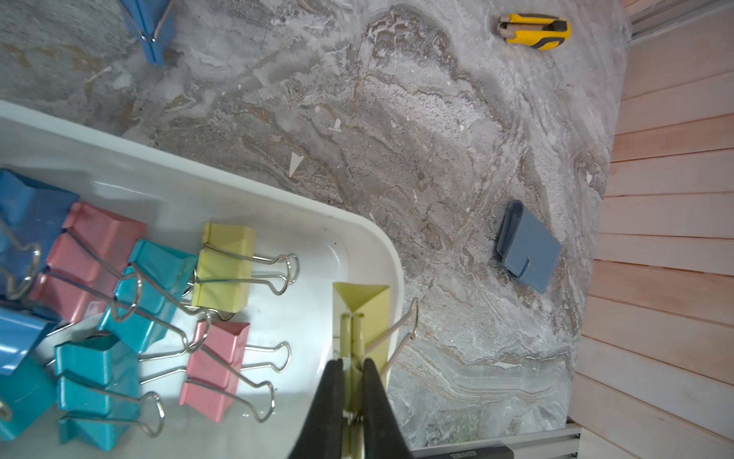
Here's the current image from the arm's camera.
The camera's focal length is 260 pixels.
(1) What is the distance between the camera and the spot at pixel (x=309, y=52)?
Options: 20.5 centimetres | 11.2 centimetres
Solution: 20.5 centimetres
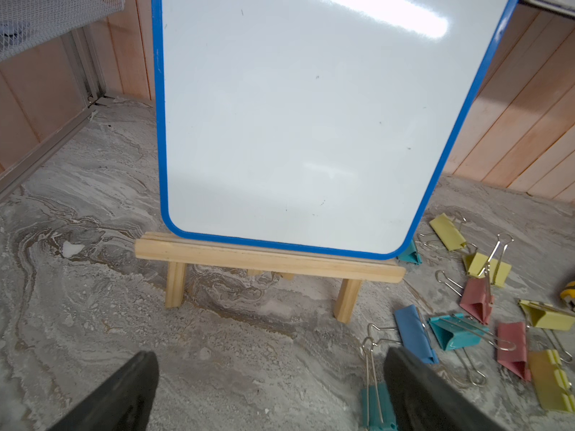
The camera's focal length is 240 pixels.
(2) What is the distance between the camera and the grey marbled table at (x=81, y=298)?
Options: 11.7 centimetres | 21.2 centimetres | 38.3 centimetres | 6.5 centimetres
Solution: 21.2 centimetres
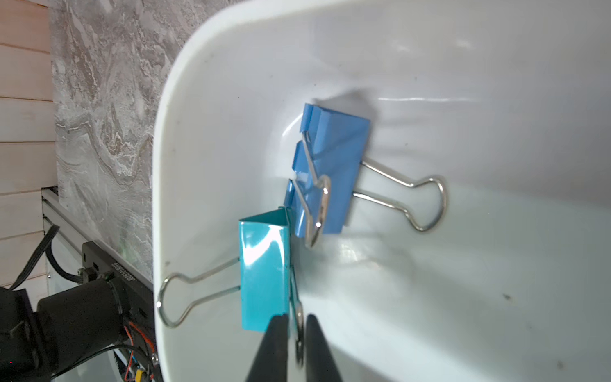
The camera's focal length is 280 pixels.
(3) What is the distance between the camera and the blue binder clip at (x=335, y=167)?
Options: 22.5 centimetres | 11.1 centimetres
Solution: 11.1 centimetres
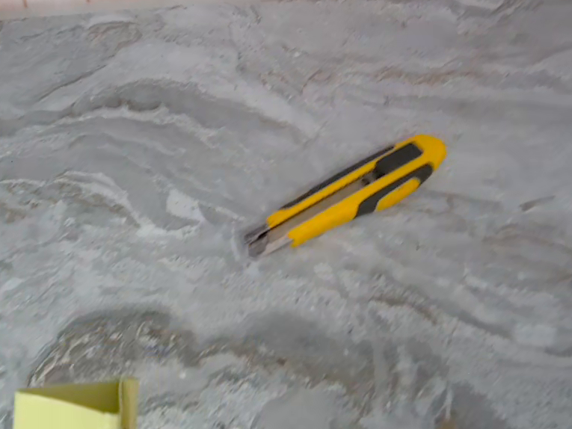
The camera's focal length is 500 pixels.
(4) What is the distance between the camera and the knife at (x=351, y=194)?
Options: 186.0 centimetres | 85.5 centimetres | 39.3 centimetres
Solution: 39.3 centimetres
